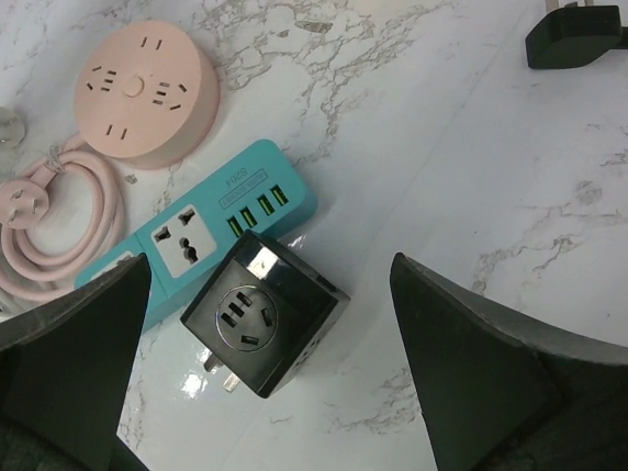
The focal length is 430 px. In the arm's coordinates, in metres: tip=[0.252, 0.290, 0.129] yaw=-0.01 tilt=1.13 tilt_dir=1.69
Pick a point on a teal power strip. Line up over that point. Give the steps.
Teal power strip: pixel (258, 193)
Spot straight below the gripper: (304, 280)
Error right in the picture: about -0.032 m
Error up in the picture: about 0.053 m
Picture right, in the arm's axes = (cos(yaw), sin(yaw)) = (cos(-0.01), sin(-0.01)) = (1.000, -0.010)
Picture up, in the arm's axes = (-sin(yaw), cos(yaw)) = (0.010, 1.000)
Move = error right * picture right + error up * picture up = -0.032 * (1.000, -0.010) + 0.053 * (0.010, 1.000) = (-0.031, 0.053) m
Goal = tip + move = (0.252, 0.290) + (-0.031, 0.053) = (0.221, 0.343) m
Distance to move = sqrt((-0.031)^2 + 0.053^2) = 0.061 m
Already lined up (within 0.02 m)? 0.061 >= 0.02, so no
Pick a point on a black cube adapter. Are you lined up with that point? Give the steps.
Black cube adapter: pixel (266, 309)
Spot straight below the gripper: (304, 280)
Error right in the picture: about -0.019 m
Error up in the picture: about -0.012 m
Picture right, in the arm's axes = (cos(yaw), sin(yaw)) = (cos(-0.01), sin(-0.01)) = (1.000, -0.010)
Picture up, in the arm's axes = (-sin(yaw), cos(yaw)) = (0.010, 1.000)
Move = error right * picture right + error up * picture up = -0.019 * (1.000, -0.010) + (-0.012) * (0.010, 1.000) = (-0.019, -0.012) m
Goal = tip + move = (0.252, 0.290) + (-0.019, -0.012) = (0.233, 0.278) m
Distance to move = sqrt((-0.019)^2 + (-0.012)^2) = 0.022 m
Lined up (within 0.02 m)? 0.022 >= 0.02, so no
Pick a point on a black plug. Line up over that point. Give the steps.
Black plug: pixel (575, 34)
Spot straight below the gripper: (304, 280)
Error right in the picture: about 0.137 m
Error up in the picture: about 0.117 m
Picture right, in the arm's axes = (cos(yaw), sin(yaw)) = (cos(-0.01), sin(-0.01)) = (1.000, -0.010)
Picture up, in the arm's axes = (-sin(yaw), cos(yaw)) = (0.010, 1.000)
Move = error right * picture right + error up * picture up = 0.137 * (1.000, -0.010) + 0.117 * (0.010, 1.000) = (0.138, 0.116) m
Goal = tip + move = (0.252, 0.290) + (0.138, 0.116) = (0.390, 0.406) m
Distance to move = sqrt(0.138^2 + 0.116^2) = 0.180 m
Already lined up (within 0.02 m)? 0.180 >= 0.02, so no
